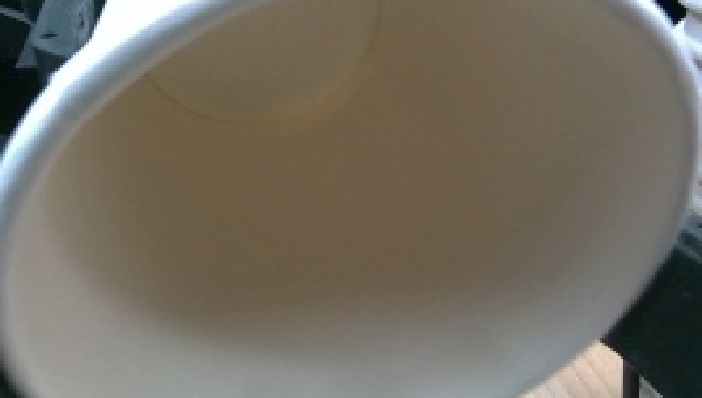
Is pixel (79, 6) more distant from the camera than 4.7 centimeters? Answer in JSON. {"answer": true}
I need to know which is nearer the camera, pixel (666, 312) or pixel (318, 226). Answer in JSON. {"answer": "pixel (666, 312)"}
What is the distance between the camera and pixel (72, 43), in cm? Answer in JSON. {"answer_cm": 8.8}
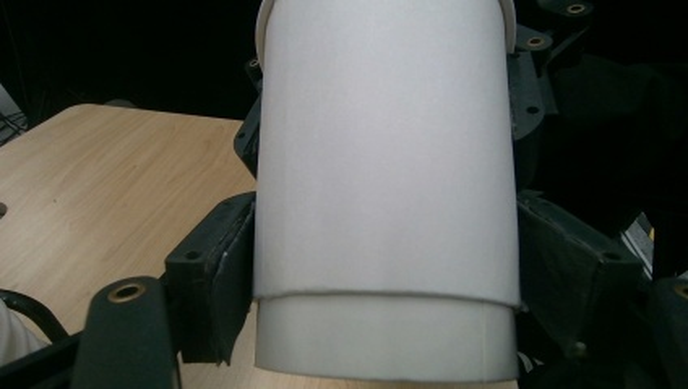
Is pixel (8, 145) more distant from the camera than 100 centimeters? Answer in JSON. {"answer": false}
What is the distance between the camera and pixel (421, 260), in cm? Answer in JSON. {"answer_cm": 6.0}
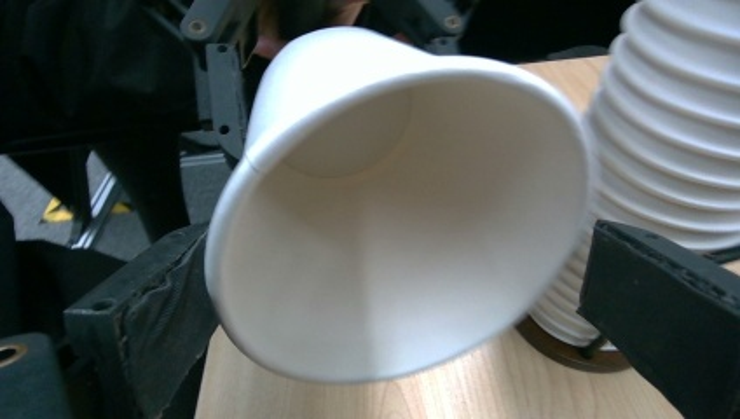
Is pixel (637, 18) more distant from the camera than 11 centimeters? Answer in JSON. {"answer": true}
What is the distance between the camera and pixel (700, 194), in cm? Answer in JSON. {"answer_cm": 14.5}
